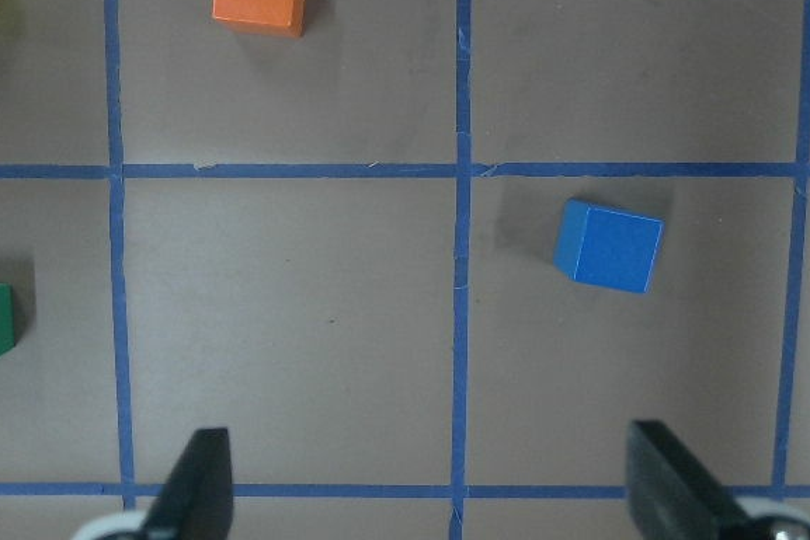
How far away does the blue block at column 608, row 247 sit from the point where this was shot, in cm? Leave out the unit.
41.5
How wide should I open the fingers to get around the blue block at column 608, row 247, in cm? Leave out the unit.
6.4
